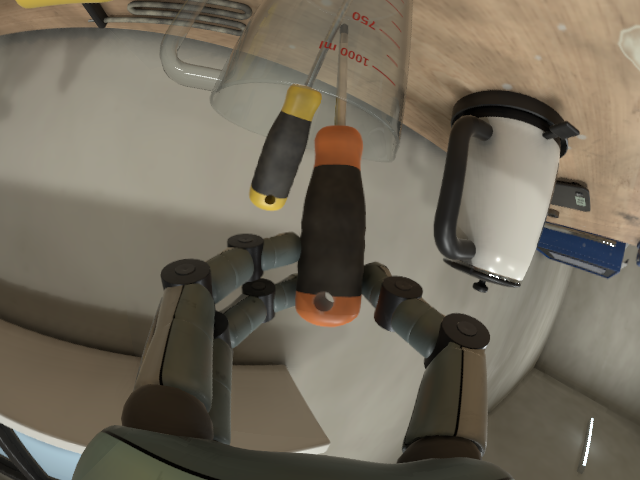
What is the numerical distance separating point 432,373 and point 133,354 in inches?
18.16

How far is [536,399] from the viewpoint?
1908 mm

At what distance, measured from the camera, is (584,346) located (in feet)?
6.787

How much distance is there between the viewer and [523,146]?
0.199 m

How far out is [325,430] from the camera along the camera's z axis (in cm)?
57.2

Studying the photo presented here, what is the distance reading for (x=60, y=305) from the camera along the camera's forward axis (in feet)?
0.793

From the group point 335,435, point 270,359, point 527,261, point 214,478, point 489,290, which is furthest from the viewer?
point 489,290

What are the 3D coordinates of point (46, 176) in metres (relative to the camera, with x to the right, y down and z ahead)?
(-0.399, -0.093, 0.200)

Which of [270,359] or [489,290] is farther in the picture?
[489,290]

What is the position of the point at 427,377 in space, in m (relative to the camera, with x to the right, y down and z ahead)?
(0.032, 0.041, 0.062)

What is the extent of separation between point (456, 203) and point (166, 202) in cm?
35.4

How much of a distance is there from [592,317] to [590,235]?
3.757m

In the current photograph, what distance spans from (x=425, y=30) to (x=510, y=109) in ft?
0.438

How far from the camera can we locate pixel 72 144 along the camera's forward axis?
21.3 cm

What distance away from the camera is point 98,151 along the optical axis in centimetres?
23.8

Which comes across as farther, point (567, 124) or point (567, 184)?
point (567, 184)

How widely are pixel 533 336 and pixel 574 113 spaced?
258.1cm

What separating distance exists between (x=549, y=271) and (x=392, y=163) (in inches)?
75.11

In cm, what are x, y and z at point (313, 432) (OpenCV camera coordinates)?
(-0.9, 28.0, 29.2)

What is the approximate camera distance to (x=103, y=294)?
0.917ft

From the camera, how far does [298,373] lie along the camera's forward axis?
1.551ft

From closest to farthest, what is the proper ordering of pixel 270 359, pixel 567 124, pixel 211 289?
1. pixel 211 289
2. pixel 567 124
3. pixel 270 359

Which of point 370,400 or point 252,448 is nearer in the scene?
point 252,448
